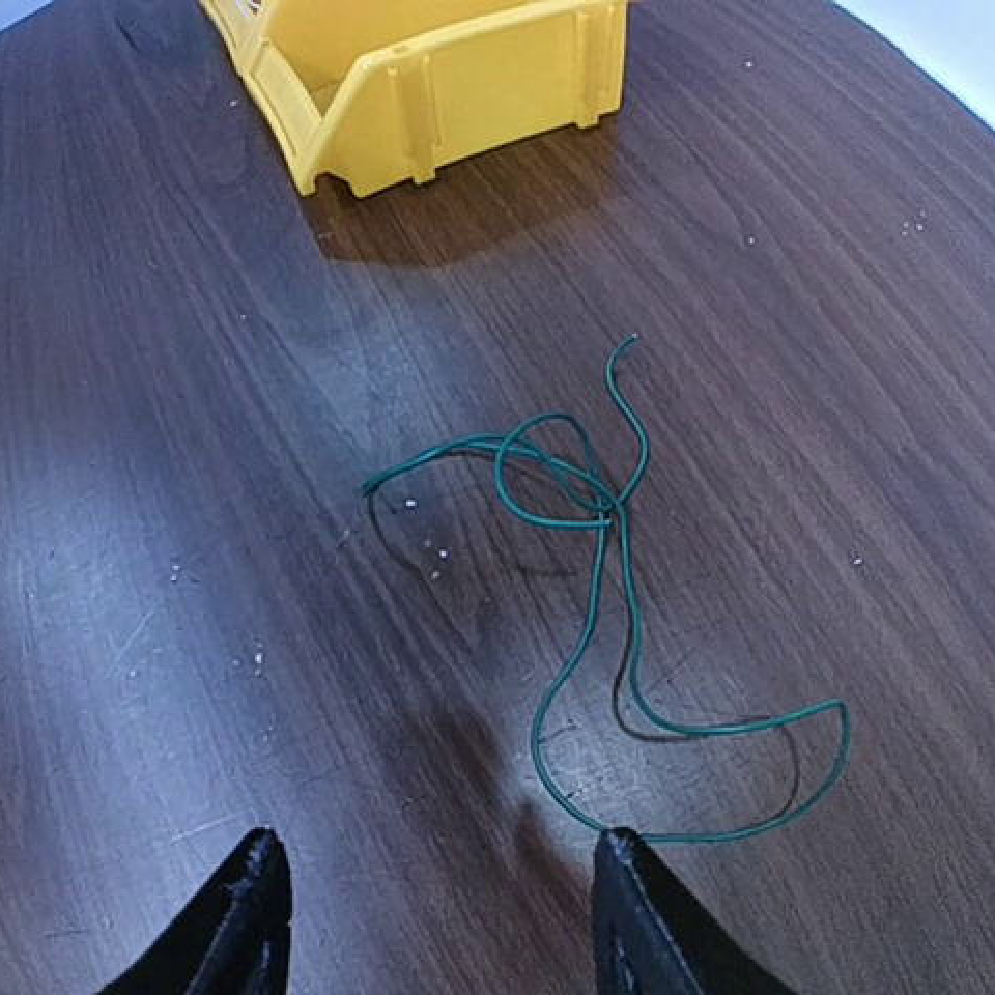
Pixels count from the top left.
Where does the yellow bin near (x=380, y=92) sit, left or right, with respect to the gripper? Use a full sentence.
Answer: In this image, the yellow bin near (x=380, y=92) sits on the gripper's left.
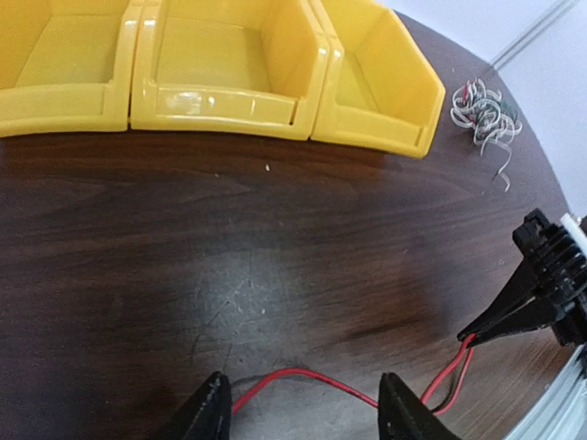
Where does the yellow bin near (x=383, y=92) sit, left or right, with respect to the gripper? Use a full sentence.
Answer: In this image, the yellow bin near (x=383, y=92) sits on the gripper's right.
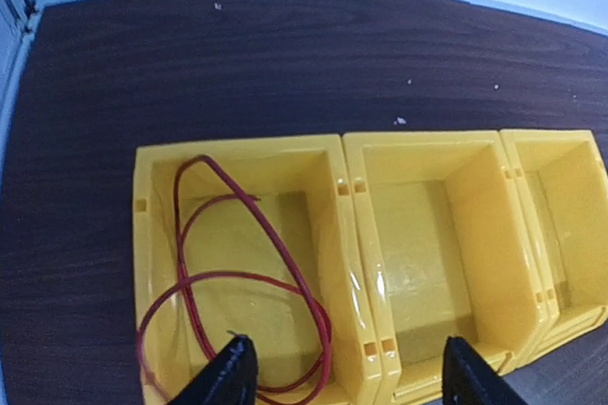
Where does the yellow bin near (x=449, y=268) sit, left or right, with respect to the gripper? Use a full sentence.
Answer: In this image, the yellow bin near (x=449, y=268) sits on the gripper's right.
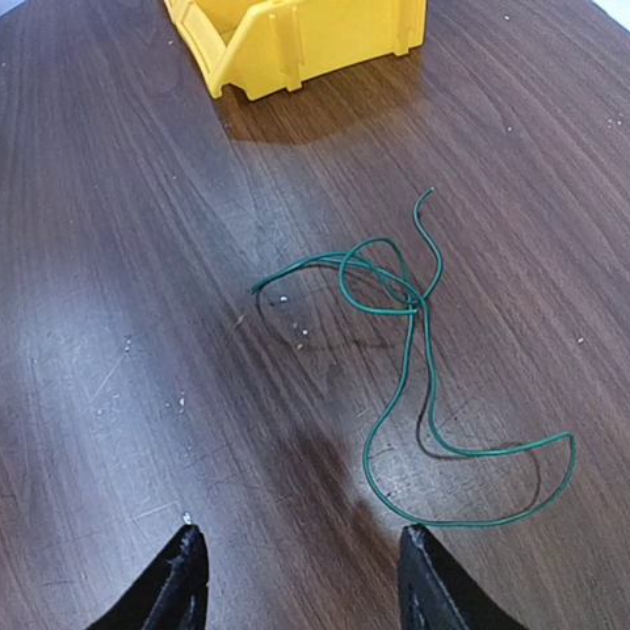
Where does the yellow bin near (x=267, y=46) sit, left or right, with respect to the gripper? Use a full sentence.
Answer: In this image, the yellow bin near (x=267, y=46) sits on the gripper's left.
